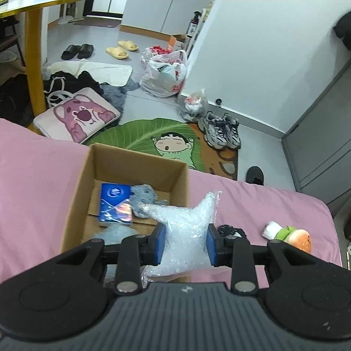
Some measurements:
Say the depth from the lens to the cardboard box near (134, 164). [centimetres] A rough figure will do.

31 centimetres

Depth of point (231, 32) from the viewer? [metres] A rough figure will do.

0.89 metres

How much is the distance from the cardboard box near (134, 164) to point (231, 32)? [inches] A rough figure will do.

41 inches

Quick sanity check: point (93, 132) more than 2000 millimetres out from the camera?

no

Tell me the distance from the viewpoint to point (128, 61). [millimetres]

1417 millimetres

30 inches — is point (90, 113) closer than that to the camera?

no

